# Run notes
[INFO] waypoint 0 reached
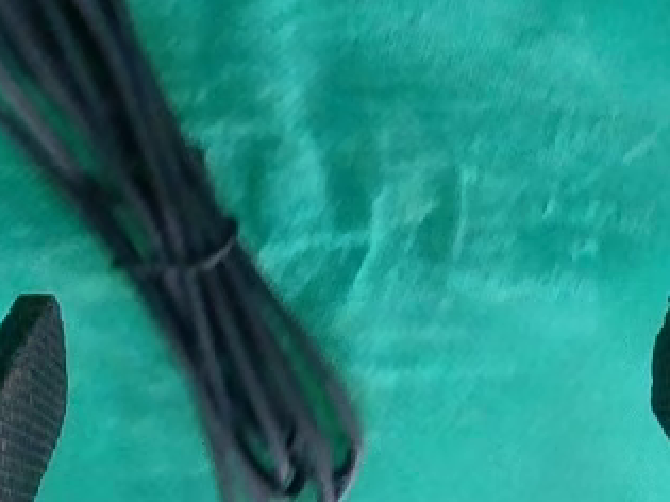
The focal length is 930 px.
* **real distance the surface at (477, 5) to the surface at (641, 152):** 4.5 cm
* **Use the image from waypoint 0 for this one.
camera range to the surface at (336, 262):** 18.1 cm
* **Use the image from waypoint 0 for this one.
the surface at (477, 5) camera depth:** 17.0 cm
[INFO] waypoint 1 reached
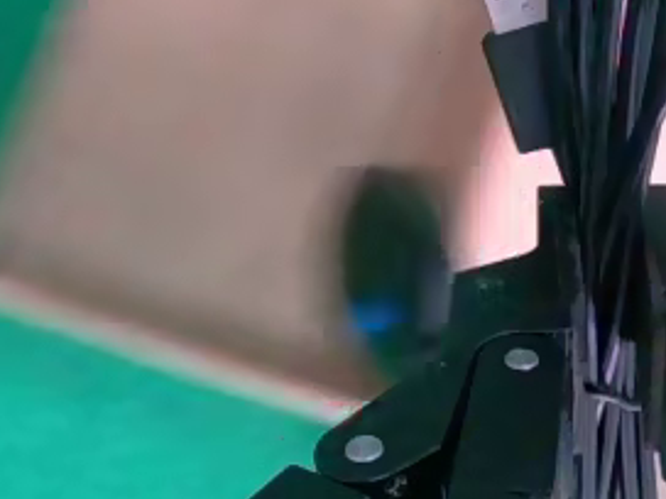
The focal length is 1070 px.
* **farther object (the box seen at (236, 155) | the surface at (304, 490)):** the box seen at (236, 155)
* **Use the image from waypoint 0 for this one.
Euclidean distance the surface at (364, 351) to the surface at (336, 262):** 2.0 cm
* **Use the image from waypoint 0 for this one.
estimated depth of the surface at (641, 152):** 18.5 cm
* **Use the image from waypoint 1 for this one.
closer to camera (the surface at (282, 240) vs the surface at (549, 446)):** the surface at (549, 446)
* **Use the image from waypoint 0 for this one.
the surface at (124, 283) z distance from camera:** 17.5 cm
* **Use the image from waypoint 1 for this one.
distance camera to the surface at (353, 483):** 9.9 cm
